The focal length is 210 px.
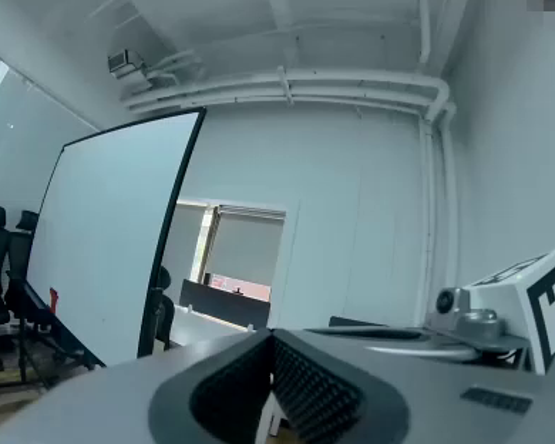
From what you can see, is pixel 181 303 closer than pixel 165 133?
No

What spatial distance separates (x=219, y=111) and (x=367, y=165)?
1.677m

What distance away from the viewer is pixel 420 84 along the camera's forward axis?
4.417 ft

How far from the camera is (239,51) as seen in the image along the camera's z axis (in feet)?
6.578

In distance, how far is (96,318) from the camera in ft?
1.733

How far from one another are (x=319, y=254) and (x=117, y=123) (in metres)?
2.700

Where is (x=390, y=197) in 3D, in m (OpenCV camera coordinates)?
(0.893, -0.196, 1.591)

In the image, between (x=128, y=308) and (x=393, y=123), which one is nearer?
(x=128, y=308)

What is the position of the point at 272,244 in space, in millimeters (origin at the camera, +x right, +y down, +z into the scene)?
(-42, 188, 1810)

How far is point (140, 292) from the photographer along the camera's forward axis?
0.497 meters

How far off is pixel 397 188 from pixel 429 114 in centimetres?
71.8

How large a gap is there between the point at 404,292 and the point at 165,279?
1.575 m

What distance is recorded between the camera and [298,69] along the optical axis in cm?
153.9

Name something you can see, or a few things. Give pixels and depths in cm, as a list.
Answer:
- whiteboard (117, 235): 57.7 cm

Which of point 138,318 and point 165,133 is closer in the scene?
point 138,318

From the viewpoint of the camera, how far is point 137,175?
24.21 inches

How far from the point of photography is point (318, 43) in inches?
71.02

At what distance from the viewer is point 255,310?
1533 millimetres
